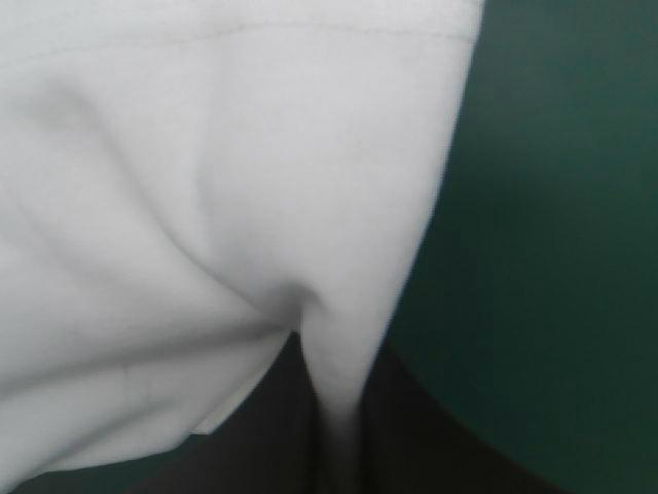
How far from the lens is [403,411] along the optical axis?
0.080 metres

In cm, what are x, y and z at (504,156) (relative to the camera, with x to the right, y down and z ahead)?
(5.2, -1.9, 14.9)

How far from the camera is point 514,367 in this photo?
0.555 feet

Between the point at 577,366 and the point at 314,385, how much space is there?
114 mm

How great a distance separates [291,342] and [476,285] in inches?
3.09

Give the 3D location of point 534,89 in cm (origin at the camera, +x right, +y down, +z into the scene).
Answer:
(5.7, -3.7, 14.2)

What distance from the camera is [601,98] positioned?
5.55 inches

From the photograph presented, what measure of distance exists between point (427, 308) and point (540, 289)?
3.5cm

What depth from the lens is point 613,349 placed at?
0.163 m

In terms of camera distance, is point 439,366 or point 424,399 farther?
point 439,366

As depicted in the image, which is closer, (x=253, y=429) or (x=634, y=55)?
(x=253, y=429)

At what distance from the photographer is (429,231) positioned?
15.8cm

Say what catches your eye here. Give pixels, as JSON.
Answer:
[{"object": "white T-shirt", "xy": [205, 195]}]

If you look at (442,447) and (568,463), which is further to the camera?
(568,463)

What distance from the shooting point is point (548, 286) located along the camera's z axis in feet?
0.522

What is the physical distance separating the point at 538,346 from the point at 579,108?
2.96 inches

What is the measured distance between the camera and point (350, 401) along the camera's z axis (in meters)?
0.095

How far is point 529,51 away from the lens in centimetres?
13.9
